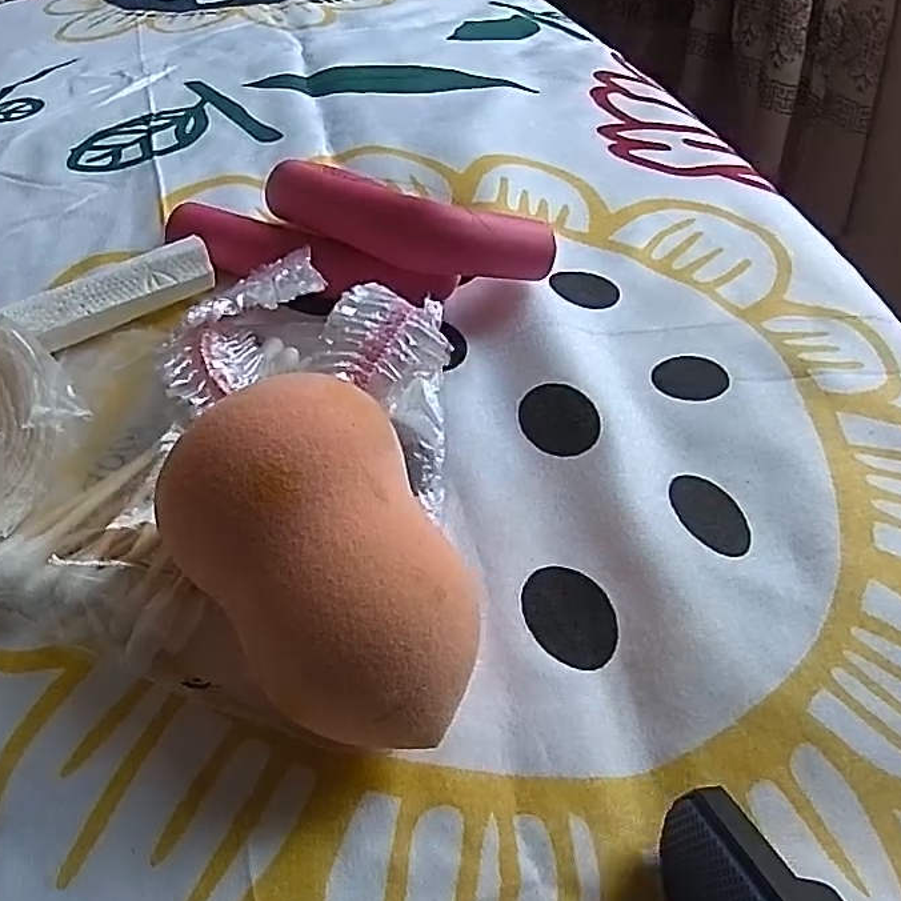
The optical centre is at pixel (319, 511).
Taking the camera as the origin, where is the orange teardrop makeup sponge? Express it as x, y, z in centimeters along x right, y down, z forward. (-0.2, 0.1, 10.6)
